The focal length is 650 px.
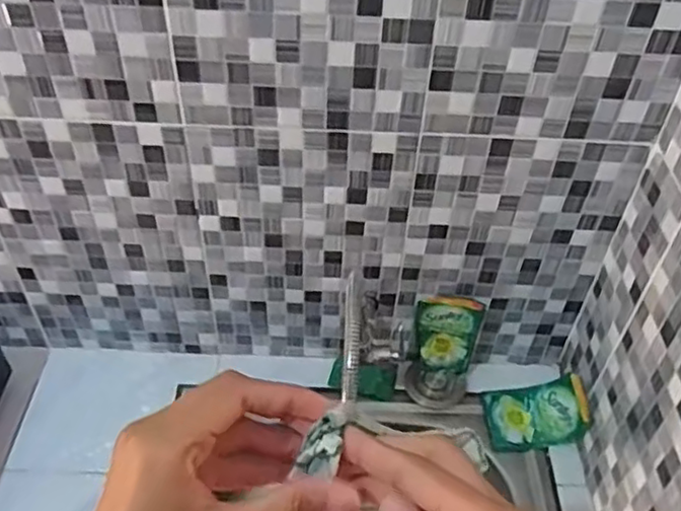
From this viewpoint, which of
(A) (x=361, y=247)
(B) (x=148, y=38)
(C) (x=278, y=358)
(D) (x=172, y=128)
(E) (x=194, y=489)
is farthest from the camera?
(C) (x=278, y=358)

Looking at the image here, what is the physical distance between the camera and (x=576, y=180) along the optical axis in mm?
714

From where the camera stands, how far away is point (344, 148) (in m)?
0.69

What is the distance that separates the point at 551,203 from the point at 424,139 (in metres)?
0.17

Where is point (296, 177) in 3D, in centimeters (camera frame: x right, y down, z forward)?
(-4.9, -8.6, 72.0)

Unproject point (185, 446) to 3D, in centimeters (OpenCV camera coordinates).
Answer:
(-6.5, 8.0, 27.1)

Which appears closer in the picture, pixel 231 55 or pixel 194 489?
pixel 194 489

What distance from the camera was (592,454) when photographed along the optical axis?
81.6cm

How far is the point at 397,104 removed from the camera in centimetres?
65.2

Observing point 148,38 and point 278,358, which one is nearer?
point 148,38

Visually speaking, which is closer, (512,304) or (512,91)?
(512,91)

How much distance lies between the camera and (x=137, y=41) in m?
0.61

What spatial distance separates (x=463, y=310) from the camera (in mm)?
859

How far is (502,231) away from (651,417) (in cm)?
25.5

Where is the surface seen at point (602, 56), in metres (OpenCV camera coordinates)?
(0.247, -0.188, 0.609)

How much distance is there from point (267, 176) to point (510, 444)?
1.607 ft

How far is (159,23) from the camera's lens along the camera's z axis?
1.959 feet

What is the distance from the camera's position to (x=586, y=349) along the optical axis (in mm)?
849

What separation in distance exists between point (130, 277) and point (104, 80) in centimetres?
28.8

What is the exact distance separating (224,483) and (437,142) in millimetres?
465

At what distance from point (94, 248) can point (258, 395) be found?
1.889 ft

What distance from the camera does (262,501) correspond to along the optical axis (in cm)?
28.7

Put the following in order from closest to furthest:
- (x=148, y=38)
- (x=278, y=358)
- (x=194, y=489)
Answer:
1. (x=194, y=489)
2. (x=148, y=38)
3. (x=278, y=358)
